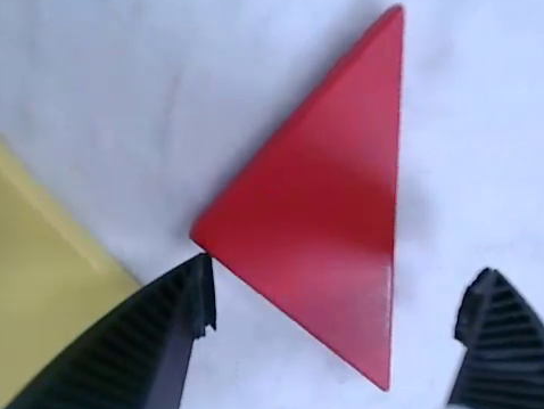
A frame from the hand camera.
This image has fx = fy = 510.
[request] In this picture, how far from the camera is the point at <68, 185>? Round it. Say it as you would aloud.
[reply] Twelve centimetres.
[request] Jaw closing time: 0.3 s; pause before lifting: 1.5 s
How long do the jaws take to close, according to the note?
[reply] 0.3 s
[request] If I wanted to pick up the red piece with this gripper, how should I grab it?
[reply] Pinch it by opposite edges
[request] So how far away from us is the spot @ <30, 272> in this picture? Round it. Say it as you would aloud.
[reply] Twelve centimetres.
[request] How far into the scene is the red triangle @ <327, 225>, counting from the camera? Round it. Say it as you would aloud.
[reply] Twelve centimetres.
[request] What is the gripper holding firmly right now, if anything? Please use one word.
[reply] Nothing
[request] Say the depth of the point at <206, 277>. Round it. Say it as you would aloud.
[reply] Twelve centimetres.
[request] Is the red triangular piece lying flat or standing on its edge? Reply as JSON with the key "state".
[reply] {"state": "lying flat"}
